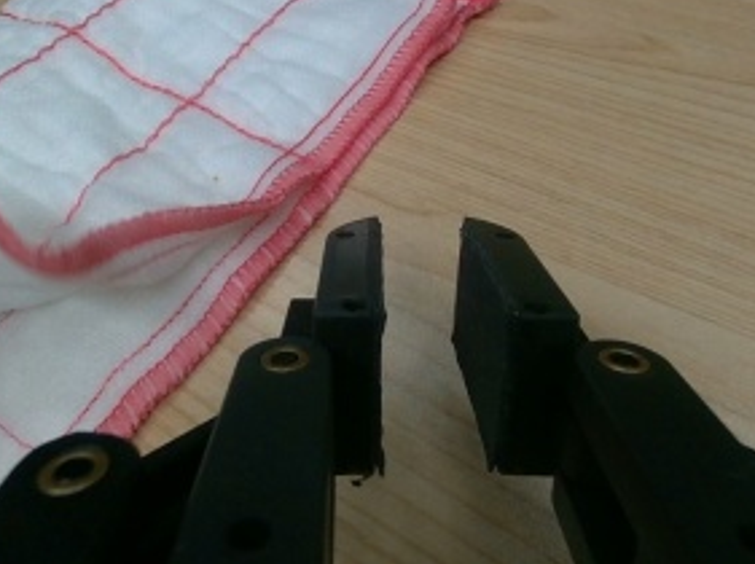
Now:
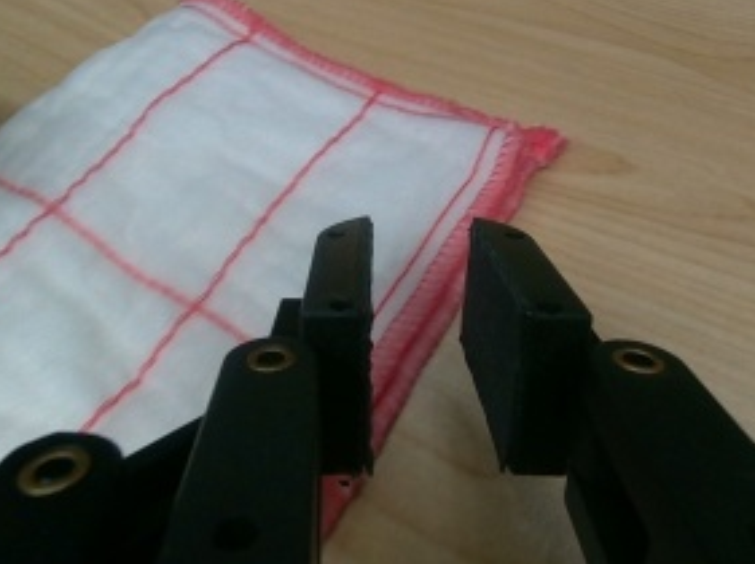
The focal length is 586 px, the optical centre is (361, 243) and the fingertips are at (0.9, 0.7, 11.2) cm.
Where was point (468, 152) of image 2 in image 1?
out of view
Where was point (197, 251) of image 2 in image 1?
[192, 65]
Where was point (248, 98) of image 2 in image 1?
out of view
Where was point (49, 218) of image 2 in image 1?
[71, 38]
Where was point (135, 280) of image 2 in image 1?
[142, 86]
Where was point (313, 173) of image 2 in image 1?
[288, 11]
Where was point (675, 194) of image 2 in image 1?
[588, 34]
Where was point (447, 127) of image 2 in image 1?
out of view
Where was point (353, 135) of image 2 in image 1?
out of view
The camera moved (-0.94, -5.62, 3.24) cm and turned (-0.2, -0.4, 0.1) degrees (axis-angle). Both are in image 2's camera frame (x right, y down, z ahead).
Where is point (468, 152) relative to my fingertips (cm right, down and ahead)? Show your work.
Same point in image 1: out of view, so can't triangulate
Depth by eye ~ 15.3 cm
Right of the camera = (x - centre x) * depth / focal length = (468 - 361) * 15.3 / 586 = 2.8 cm
Down from the camera = (y - centre y) * depth / focal length = (152 - 243) * 15.3 / 586 = -2.4 cm
Offset = (right, down, depth) - fingertips = (2.8, -2.4, 15.3) - (0.9, 0.7, 11.2) = (1.9, -3.1, 4.1) cm
Between the fingers? no
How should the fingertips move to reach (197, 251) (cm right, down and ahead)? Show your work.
Same point in image 1: (192, 65)
Lens distortion: small
With the camera's turn undone = (192, 65) rotated by (0.2, 0.4, -0.1) degrees = (196, 63)
Parallax in y = 63 - 251 = -188 px
Pixels from centre = 63 - 243 = -180 px
Depth = (focal length * move down - pixels from centre * move ahead) / parallax = (586 * (-5.62) - (-180) * 3.24) / (-188) = (-3293.32 - (-583.2)) / (-188) = -2710.12 / (-188) = 14.4 cm
Right of the camera = (x - centre x) * depth / focal length = (197 - 361) * 14.4 / 586 = -4.0 cm
Down from the camera = (y - centre y) * depth / focal length = (251 - 243) * 14.4 / 586 = 0.2 cm
Offset = (right, down, depth) - fingertips = (-4.0, 0.2, 14.4) - (0.9, 0.7, 11.2) = (-4.9, -0.5, 3.2) cm
Between the fingers? no
